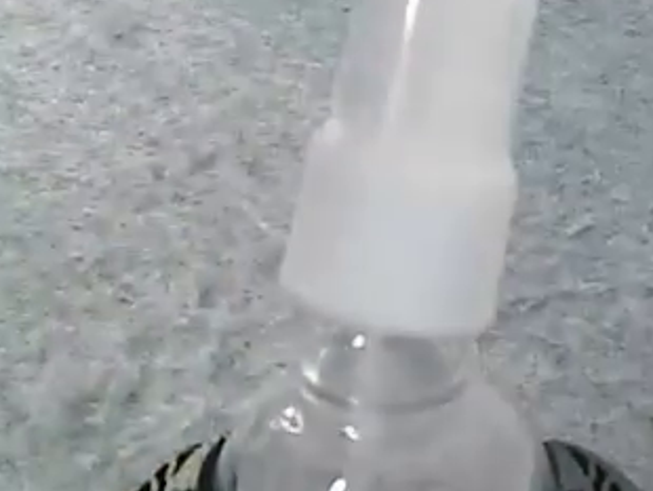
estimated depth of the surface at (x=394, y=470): 0.119 meters
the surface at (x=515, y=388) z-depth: 0.290 meters
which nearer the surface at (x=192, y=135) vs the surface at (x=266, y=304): the surface at (x=266, y=304)
